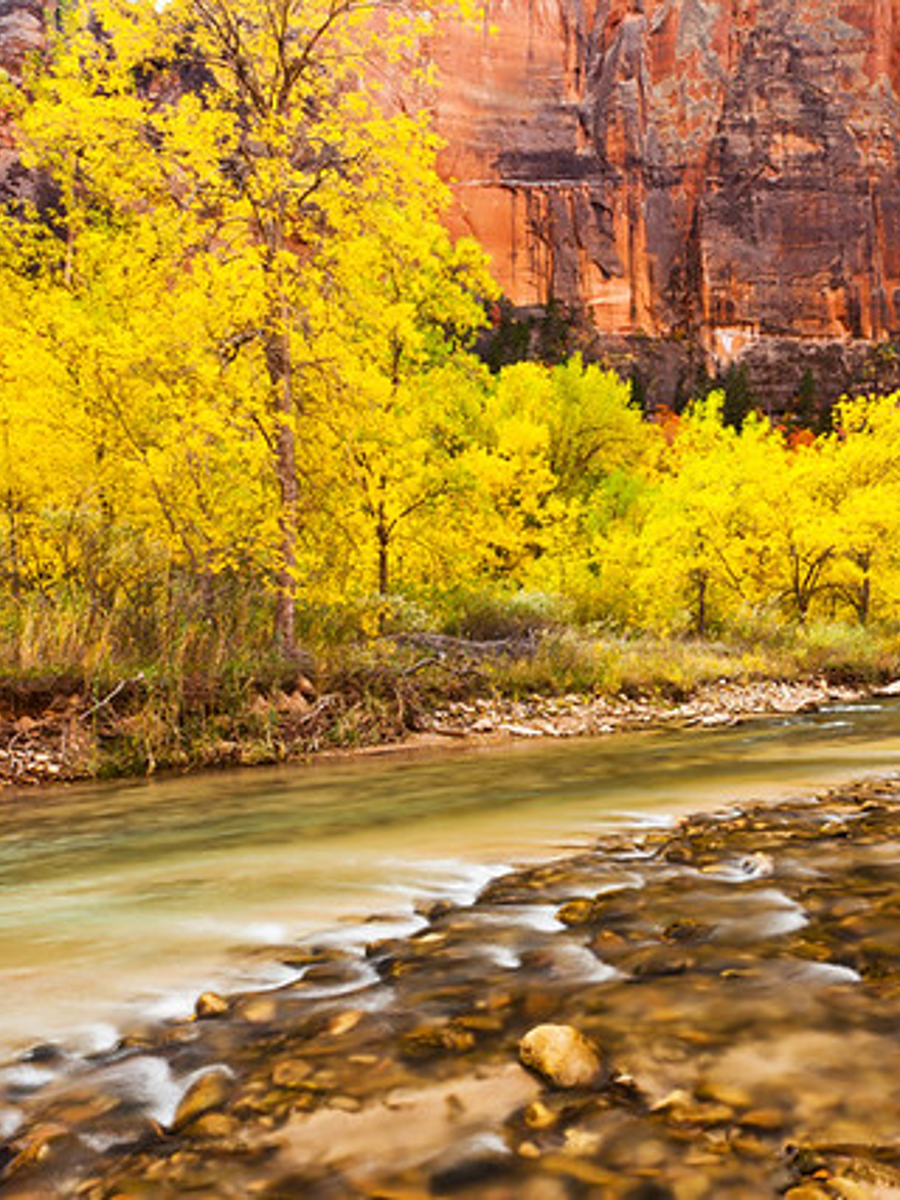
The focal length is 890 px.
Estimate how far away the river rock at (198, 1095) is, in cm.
227.7
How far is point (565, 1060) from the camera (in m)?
2.318
